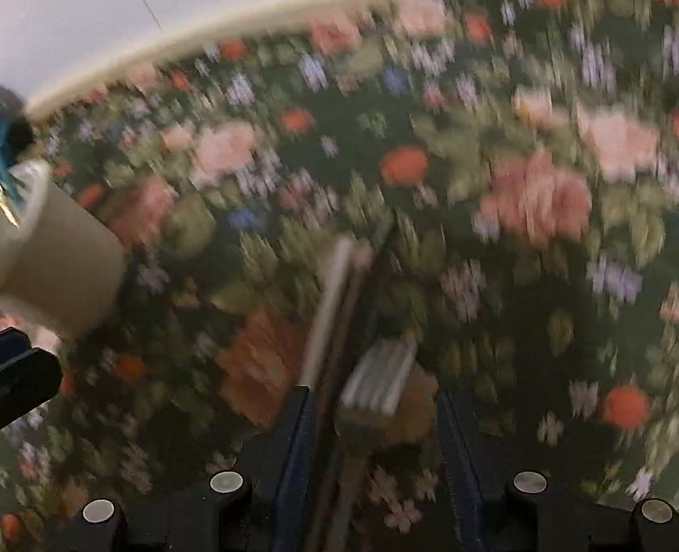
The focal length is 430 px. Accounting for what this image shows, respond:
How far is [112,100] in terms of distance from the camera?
14.83 inches

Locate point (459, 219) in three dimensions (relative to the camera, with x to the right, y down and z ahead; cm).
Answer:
(6.1, -3.0, 21.4)

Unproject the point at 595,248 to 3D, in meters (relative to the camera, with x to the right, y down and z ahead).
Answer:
(0.125, -0.015, 0.184)

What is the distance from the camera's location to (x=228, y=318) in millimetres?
230

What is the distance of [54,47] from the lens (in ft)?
1.084

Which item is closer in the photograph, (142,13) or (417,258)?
(417,258)

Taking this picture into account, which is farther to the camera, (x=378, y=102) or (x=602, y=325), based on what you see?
(x=378, y=102)

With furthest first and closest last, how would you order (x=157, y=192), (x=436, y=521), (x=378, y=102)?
(x=157, y=192)
(x=378, y=102)
(x=436, y=521)

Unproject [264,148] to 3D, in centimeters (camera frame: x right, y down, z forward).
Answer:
(-5.1, -8.6, 27.8)

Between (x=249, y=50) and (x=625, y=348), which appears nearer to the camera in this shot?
(x=625, y=348)

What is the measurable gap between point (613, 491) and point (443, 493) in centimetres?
7.5

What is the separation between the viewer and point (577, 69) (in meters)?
0.233

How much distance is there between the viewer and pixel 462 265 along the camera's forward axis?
20.1cm

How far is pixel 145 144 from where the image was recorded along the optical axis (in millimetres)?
325

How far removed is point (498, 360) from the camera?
0.173 meters

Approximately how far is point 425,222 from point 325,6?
20.9 centimetres

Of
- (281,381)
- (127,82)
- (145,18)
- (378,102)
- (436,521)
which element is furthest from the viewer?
(127,82)

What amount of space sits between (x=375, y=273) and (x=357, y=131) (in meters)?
0.101

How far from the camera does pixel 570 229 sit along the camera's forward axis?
193 millimetres

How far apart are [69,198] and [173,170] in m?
0.086

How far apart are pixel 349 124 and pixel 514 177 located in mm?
110

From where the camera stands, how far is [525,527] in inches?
2.53

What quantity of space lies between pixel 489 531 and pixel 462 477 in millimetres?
16
